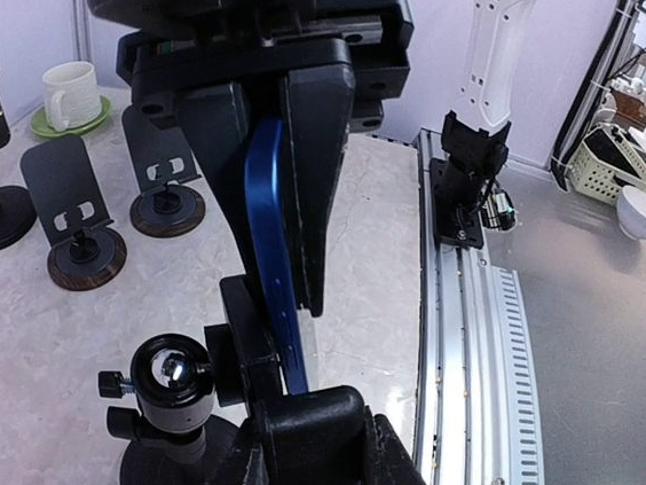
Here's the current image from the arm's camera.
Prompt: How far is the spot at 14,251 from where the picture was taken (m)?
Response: 0.38 m

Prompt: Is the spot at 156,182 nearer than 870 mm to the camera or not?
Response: yes

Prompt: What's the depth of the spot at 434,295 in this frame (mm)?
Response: 446 mm

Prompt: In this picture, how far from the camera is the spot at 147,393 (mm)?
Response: 109 mm

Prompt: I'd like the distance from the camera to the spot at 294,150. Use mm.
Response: 113 mm

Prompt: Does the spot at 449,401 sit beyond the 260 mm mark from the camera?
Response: yes

